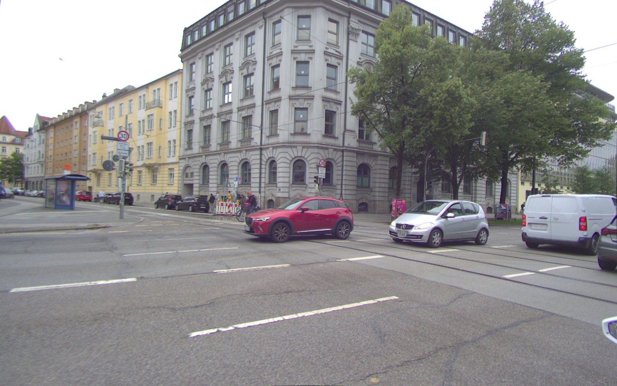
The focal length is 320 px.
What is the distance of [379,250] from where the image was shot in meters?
8.64

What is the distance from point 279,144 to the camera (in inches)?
1156

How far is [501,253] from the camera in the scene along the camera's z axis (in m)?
8.73

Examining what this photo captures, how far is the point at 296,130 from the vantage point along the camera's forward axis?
2923 centimetres

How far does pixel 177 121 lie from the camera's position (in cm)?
4216

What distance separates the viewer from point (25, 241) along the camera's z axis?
8.82 meters

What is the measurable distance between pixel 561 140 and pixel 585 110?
8.44ft

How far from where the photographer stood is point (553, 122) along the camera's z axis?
25.0m

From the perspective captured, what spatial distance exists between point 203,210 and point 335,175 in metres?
12.4

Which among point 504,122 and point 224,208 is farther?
point 224,208

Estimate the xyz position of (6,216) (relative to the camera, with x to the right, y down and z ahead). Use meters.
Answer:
(-14.86, 0.98, 15.46)

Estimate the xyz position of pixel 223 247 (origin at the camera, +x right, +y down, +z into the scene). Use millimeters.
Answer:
(-2347, 1346, 8545)

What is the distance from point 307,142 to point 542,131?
1886 cm

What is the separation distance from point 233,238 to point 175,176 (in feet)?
117

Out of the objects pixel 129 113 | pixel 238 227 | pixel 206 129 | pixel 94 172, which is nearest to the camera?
pixel 238 227

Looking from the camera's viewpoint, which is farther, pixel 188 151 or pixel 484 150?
pixel 188 151

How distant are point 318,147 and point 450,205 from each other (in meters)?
19.4

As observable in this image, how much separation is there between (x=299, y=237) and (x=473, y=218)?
6.30 m

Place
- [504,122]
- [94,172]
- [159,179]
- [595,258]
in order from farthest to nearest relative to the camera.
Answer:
[94,172] > [159,179] > [504,122] > [595,258]

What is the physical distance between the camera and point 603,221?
6.83m

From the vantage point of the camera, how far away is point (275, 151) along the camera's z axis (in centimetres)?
2971

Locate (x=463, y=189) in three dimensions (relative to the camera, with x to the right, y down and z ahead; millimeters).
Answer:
(19852, -678, 41210)

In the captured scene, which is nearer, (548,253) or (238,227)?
(548,253)
